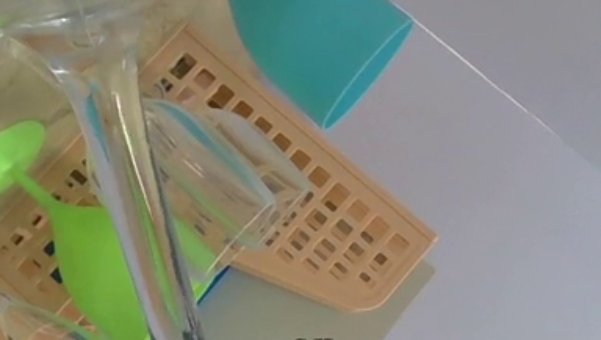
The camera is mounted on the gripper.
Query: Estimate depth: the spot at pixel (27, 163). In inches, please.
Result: 19.7 in
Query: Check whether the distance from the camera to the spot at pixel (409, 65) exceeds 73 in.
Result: no
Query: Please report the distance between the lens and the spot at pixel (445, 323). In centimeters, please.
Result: 88.3 cm
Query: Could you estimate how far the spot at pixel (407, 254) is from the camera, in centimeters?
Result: 53.0 cm
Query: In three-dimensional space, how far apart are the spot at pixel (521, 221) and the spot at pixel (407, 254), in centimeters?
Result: 45.9 cm
